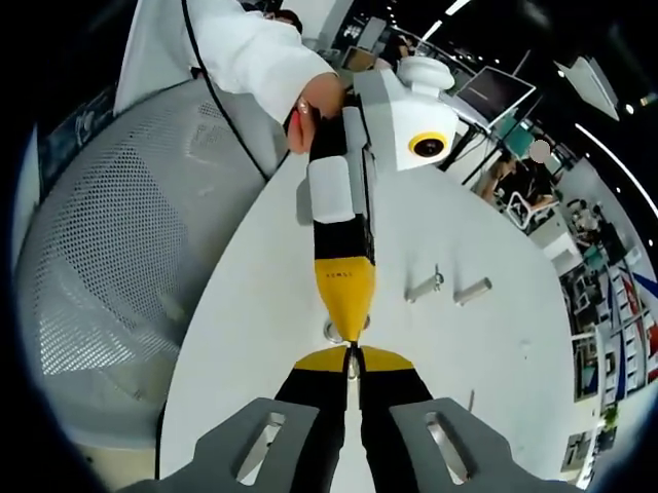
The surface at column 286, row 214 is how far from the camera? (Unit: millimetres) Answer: About 281 millimetres.
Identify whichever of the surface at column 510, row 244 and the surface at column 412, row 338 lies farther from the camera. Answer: I'd go with the surface at column 510, row 244.
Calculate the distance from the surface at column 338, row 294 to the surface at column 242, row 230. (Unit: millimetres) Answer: The distance is about 193 millimetres.
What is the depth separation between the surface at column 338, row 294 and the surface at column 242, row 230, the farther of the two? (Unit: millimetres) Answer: 144 millimetres.
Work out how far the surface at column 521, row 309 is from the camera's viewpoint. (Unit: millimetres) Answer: 381 millimetres from the camera.
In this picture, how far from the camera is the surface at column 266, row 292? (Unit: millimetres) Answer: It's roughly 219 millimetres from the lens.
